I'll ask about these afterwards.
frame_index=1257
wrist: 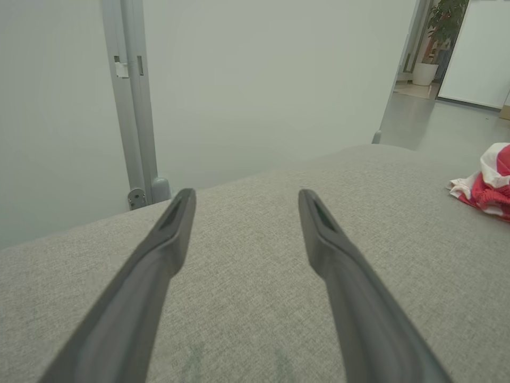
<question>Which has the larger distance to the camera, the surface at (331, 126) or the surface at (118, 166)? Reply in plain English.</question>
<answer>The more distant is the surface at (331, 126).</answer>
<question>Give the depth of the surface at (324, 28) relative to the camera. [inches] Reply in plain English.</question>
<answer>About 28 inches.</answer>
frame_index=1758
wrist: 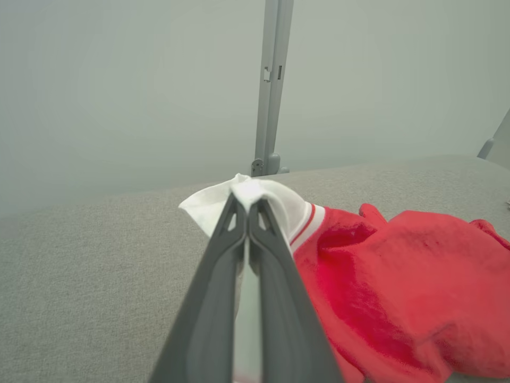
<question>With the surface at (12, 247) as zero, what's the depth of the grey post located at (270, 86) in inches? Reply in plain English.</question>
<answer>About 14 inches further away.</answer>
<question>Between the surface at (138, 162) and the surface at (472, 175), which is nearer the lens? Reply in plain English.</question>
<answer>The surface at (472, 175) is in front.</answer>
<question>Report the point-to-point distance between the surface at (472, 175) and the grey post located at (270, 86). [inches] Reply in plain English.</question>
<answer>Somewhere around 19 inches.</answer>
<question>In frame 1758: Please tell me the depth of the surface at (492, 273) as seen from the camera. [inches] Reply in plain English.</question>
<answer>Roughly 11 inches from the viewpoint.</answer>
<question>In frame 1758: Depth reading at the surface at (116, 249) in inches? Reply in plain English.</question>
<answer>Depth: 12 inches.</answer>
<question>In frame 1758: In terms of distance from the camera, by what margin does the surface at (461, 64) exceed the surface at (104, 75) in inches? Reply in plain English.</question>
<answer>Something like 11 inches.</answer>
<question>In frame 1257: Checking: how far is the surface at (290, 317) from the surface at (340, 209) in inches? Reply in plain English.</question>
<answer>I'd say 6 inches.</answer>
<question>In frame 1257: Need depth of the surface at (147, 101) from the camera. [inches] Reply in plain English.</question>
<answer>I'd say 20 inches.</answer>
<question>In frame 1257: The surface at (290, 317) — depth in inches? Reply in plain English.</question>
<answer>The surface at (290, 317) sits about 7 inches away.</answer>
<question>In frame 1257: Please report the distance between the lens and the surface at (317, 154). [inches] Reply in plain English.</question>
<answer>Looks like 37 inches.</answer>
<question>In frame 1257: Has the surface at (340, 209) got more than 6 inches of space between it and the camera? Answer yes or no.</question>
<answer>Yes</answer>
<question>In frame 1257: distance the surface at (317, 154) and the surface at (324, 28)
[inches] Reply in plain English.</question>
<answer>That's roughly 16 inches.</answer>
